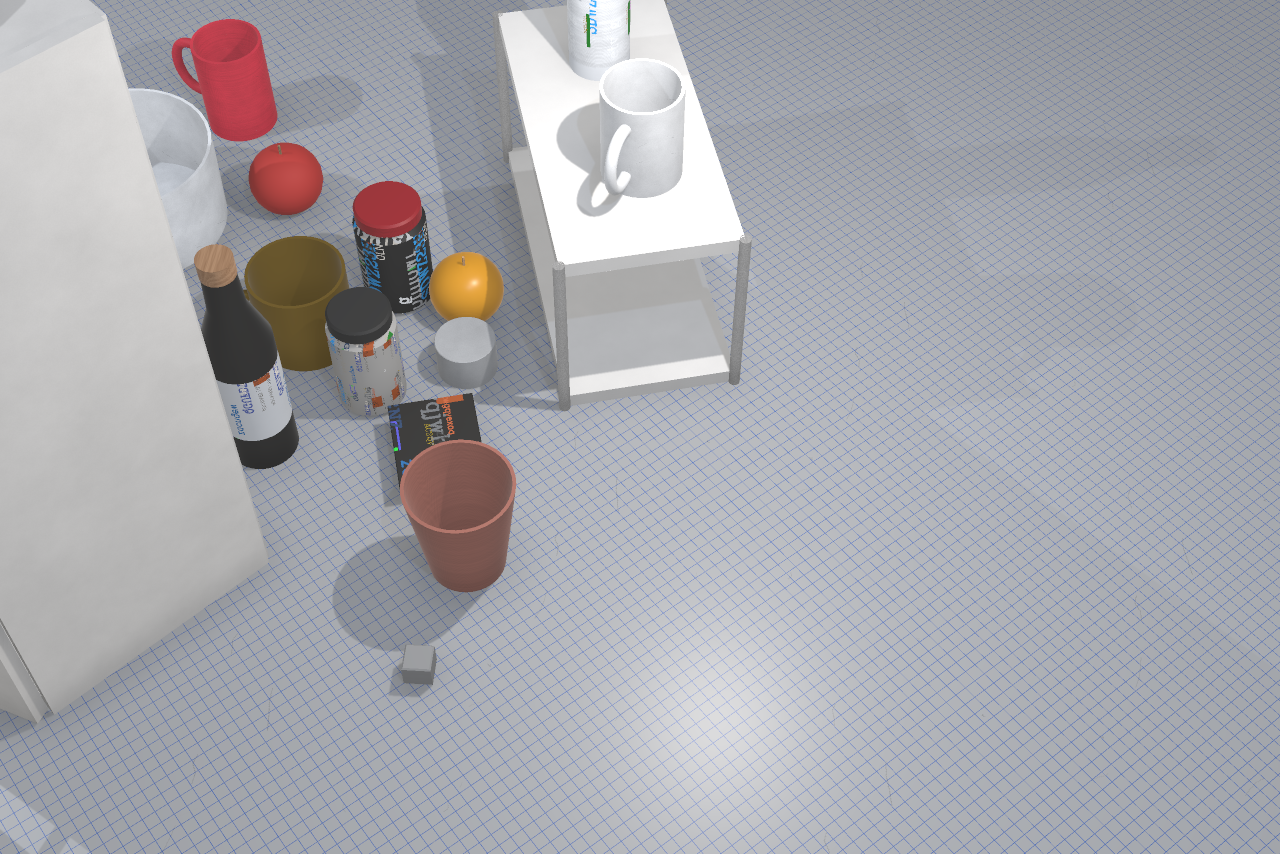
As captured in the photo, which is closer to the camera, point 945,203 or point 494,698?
point 494,698

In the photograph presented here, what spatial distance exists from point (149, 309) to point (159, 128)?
0.592 meters

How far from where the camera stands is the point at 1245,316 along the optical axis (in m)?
1.558

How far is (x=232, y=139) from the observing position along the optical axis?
1.695 meters

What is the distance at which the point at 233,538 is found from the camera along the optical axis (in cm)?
132.3

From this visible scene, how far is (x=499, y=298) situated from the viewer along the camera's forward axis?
1.518 m

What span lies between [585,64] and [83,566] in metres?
0.612

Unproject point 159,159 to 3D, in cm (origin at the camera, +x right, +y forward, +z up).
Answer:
(-48.3, 166.8, 26.9)

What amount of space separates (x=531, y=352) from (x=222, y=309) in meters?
0.321

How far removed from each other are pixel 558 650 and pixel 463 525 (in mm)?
142

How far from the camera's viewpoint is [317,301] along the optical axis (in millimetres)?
1446

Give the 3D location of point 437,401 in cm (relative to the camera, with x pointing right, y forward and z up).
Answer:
(-17.7, 145.1, 2.2)

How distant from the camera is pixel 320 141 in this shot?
1.697m

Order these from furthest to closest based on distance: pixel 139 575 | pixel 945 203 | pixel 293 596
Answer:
1. pixel 945 203
2. pixel 293 596
3. pixel 139 575

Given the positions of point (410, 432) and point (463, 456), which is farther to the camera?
point (410, 432)

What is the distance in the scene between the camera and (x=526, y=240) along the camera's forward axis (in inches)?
63.47

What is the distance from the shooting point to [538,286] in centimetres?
156.2
